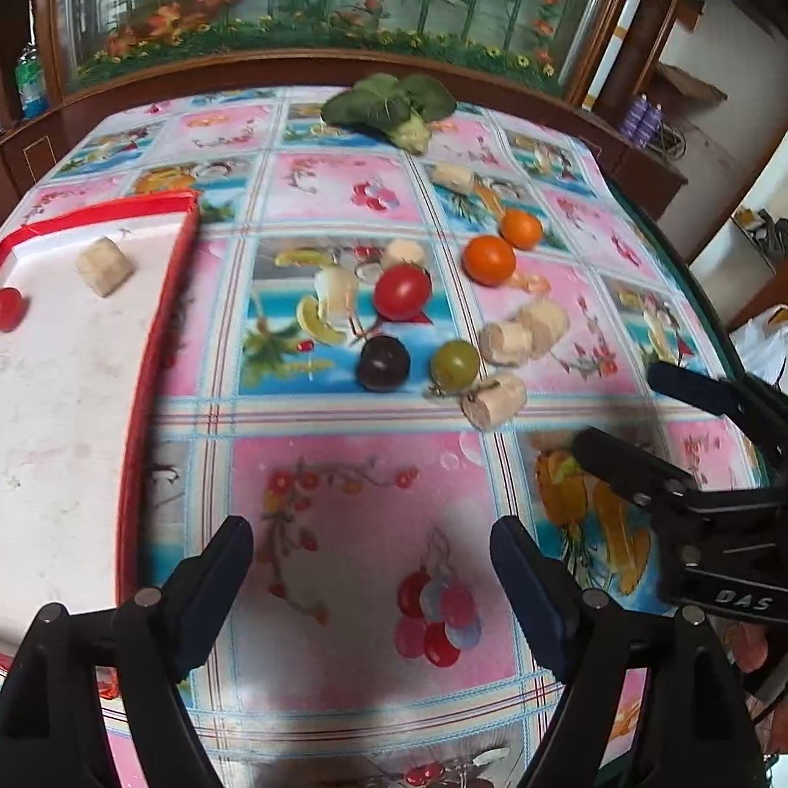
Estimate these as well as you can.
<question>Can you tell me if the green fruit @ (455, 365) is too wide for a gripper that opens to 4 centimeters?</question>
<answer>no</answer>
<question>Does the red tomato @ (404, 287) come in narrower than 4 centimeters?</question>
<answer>yes</answer>
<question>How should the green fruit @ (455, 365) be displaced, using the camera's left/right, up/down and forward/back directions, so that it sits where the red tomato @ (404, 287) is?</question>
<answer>2.3 centimeters left / 4.3 centimeters up / 1.2 centimeters forward</answer>
